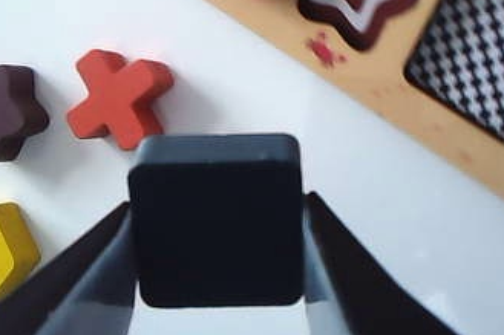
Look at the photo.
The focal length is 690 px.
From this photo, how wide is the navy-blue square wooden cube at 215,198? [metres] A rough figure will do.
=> 0.03
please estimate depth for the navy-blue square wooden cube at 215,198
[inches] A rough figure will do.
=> 4
